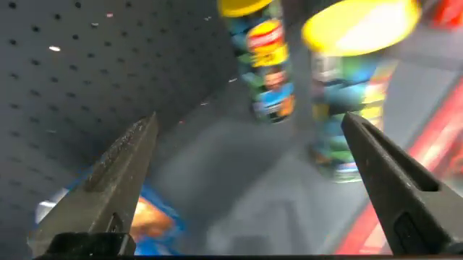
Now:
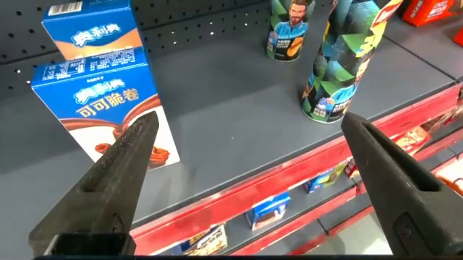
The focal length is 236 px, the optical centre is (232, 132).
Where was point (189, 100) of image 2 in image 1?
[206, 209]
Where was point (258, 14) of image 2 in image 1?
[235, 83]
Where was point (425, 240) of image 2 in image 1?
on the gripper
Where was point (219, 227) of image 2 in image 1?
out of view
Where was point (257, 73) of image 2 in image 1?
[260, 146]
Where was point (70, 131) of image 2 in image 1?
out of view
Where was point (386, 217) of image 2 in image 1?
on the gripper
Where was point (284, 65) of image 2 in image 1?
[282, 125]
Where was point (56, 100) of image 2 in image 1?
out of view
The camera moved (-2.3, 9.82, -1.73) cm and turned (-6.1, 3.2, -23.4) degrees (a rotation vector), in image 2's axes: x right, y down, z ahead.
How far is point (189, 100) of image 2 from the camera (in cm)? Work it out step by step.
In image 1: (206, 209)
Lens distortion: small
Corrected for the turn = (206, 209) rotated by (6.1, -3.2, 23.4) degrees = (171, 165)
Disparity in y = 165 - 100 = 65 px
Pixels from centre = 165 - 132 = 33 px
Depth = (focal length × move down - pixels from centre × move ahead) / disparity = (236 × 9.82 - 33 × (-1.73)) / 65 = (2317.52 - (-57.09)) / 65 = 2374.61 / 65 = 36.5 cm
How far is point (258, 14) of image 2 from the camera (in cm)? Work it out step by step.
In image 1: (235, 83)
Lens distortion: small
Corrected for the turn = (235, 83) rotated by (6.1, -3.2, 23.4) degrees = (247, 60)
Disparity in y = 60 - 14 = 46 px
Pixels from centre = 60 - 132 = -72 px
Depth = (focal length × move down - pixels from centre × move ahead) / disparity = (236 × 9.82 - (-72) × (-1.73)) / 46 = (2317.52 - 124.56) / 46 = 2192.96 / 46 = 47.7 cm
